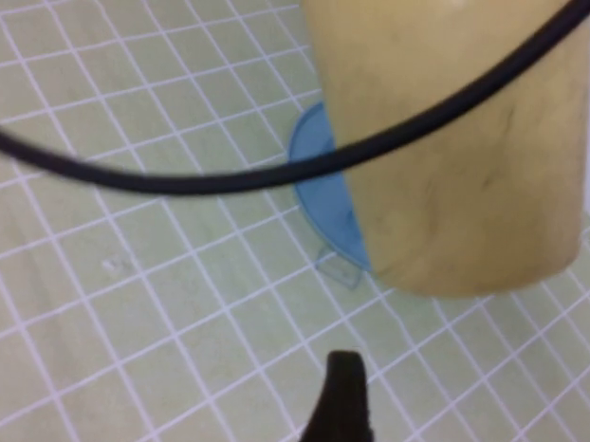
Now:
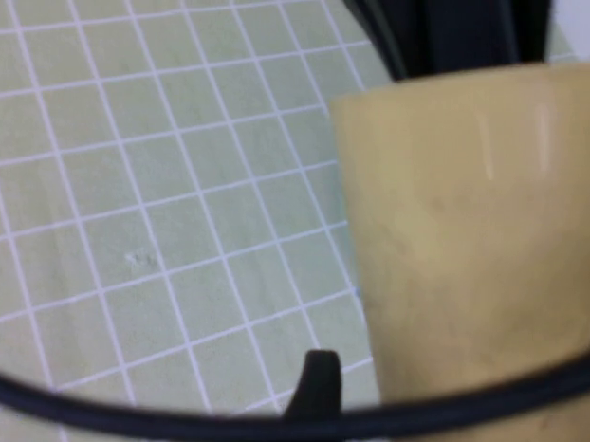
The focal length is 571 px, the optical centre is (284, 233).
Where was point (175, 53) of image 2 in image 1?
[114, 77]
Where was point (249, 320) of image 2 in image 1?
[226, 304]
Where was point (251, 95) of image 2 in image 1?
[191, 107]
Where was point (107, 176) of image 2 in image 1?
[72, 195]
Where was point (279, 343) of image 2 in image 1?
[256, 321]
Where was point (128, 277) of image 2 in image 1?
[108, 282]
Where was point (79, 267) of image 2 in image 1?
[60, 279]
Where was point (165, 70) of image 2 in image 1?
[108, 93]
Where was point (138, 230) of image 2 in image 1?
[110, 239]
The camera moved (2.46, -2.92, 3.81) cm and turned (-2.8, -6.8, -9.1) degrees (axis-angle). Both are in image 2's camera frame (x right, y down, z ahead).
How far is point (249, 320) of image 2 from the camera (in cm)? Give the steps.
Same point in image 1: (226, 304)
Lens distortion: small
Without the rotation = (226, 304) rotated by (2.8, 6.8, 9.1) degrees = (286, 271)
Parallax in y = 271 - 320 = -49 px
Pixels from centre = 271 - 233 = 38 px
Depth = (focal length × move down - pixels from centre × move ahead) / parallax = (571 × (-2.92) - 38 × 3.81) / (-49) = (-1667.32 - 144.78) / (-49) = -1812.1 / (-49) = 37.0 cm
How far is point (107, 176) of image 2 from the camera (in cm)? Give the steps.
Same point in image 1: (72, 195)
Lens distortion: small
Without the rotation = (72, 195) rotated by (2.8, 6.8, 9.1) degrees = (155, 142)
Parallax in x = 155 - 107 = 48 px
Pixels from centre = 155 - 284 = -129 px
Depth = (focal length × move right - pixels from centre × move ahead) / parallax = (571 × 2.46 - (-129) × 3.81) / 48 = (1404.66 - (-491.49)) / 48 = 1896.15 / 48 = 39.5 cm
